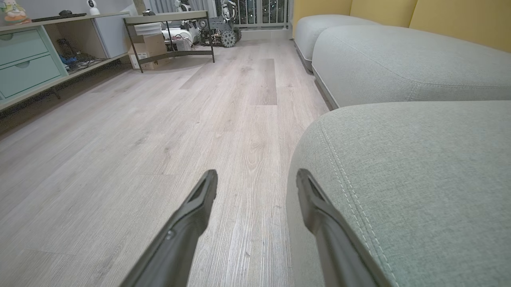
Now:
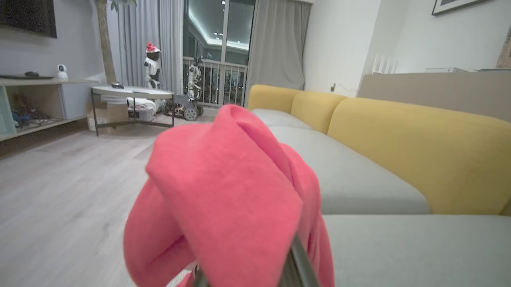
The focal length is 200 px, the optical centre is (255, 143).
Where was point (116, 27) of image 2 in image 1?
out of view
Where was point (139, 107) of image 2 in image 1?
[175, 37]
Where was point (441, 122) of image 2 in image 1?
out of view
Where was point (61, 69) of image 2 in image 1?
[91, 4]
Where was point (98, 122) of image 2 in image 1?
[139, 57]
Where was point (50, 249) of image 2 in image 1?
[120, 172]
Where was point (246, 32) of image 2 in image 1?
out of view
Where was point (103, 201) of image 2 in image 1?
[160, 128]
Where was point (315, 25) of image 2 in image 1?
out of view
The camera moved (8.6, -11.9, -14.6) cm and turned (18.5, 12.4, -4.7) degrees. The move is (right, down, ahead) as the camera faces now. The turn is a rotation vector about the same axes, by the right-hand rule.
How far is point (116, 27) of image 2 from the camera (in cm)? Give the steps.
Match in image 1: out of view, so can't triangulate
Depth by eye: about 292.9 cm
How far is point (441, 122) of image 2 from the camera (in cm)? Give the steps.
Match in image 1: out of view, so can't triangulate
Depth by eye: about 82.4 cm
